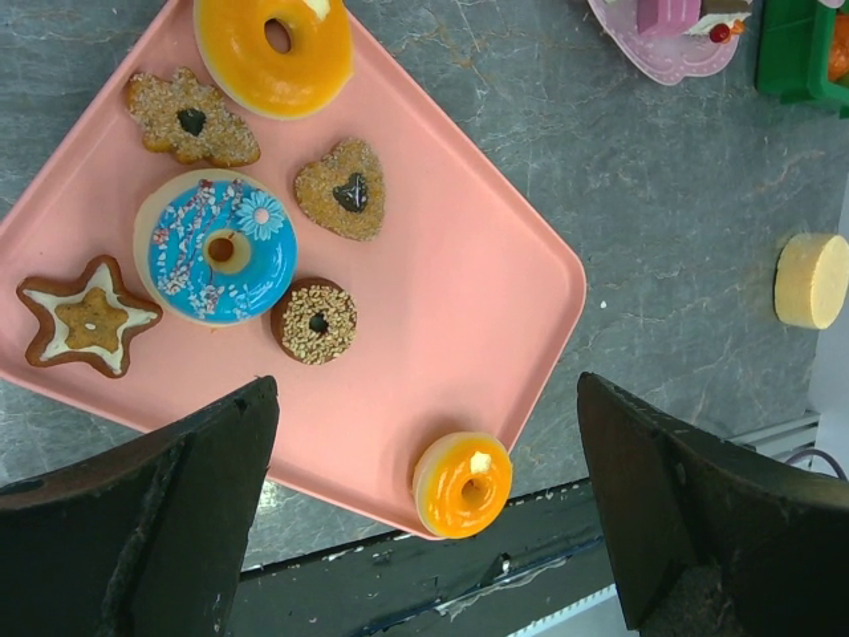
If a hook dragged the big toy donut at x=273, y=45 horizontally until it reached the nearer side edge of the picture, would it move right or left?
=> Left.
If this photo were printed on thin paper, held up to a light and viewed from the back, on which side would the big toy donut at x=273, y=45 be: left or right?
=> Right.
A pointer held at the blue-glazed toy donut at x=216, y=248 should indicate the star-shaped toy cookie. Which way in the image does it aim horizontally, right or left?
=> Left.
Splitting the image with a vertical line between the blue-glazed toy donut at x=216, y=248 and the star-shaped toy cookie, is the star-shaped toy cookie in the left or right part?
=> Left.
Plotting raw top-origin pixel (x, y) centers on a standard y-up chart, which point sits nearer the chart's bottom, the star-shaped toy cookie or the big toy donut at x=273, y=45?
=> The big toy donut.
